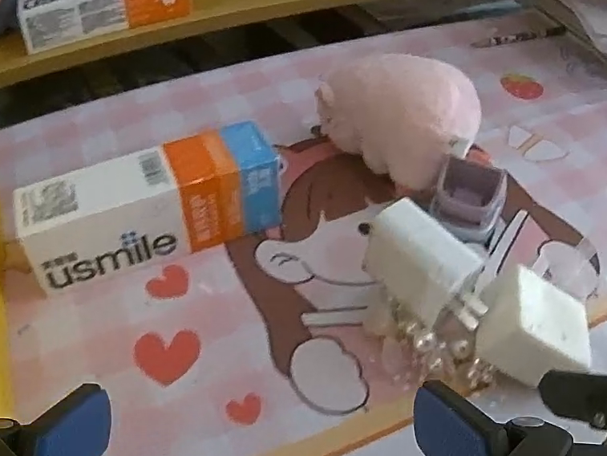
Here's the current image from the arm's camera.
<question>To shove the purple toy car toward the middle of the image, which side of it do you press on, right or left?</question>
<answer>right</answer>
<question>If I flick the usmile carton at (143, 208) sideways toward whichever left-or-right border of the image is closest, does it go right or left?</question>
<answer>left</answer>
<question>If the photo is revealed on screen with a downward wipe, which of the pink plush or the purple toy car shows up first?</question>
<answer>the pink plush</answer>
